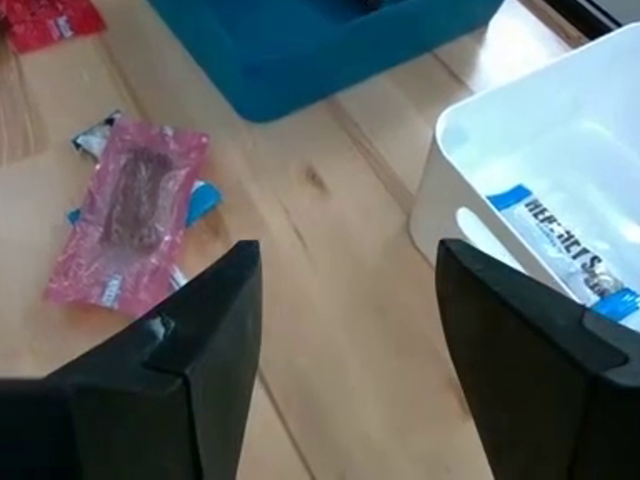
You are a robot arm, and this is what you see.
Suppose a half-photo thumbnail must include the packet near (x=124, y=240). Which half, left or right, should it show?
Left.
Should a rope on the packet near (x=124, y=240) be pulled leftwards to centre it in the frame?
No.
